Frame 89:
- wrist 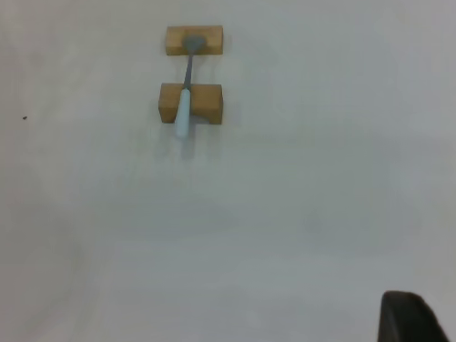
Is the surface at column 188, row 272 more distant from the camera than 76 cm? no
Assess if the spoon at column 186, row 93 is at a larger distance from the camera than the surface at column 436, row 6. no
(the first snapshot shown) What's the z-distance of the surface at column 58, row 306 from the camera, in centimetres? around 47.6 cm
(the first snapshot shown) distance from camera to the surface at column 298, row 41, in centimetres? around 60.4 cm
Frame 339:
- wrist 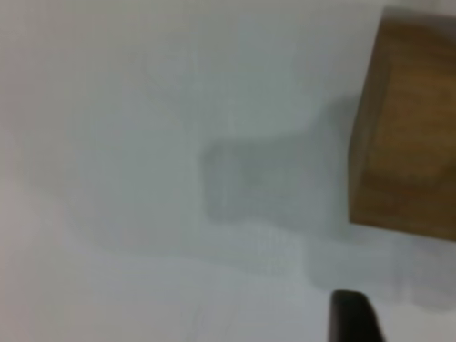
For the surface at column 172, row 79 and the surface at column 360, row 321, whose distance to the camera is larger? the surface at column 172, row 79
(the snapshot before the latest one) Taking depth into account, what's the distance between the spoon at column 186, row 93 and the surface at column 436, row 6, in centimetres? around 30.1 cm
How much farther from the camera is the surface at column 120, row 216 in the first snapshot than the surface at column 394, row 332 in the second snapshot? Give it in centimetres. 35.7 cm
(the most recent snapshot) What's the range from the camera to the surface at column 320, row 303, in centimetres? around 15.7 cm
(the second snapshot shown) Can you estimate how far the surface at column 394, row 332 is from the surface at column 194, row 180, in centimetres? around 7.2 cm
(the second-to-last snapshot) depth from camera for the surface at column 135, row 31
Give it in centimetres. around 62.5 cm
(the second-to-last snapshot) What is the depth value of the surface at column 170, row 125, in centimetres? around 56.0 cm
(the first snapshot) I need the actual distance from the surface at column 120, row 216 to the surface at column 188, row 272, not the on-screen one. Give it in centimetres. around 8.6 cm
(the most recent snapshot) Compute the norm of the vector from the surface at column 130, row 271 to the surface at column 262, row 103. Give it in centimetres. around 6.8 cm
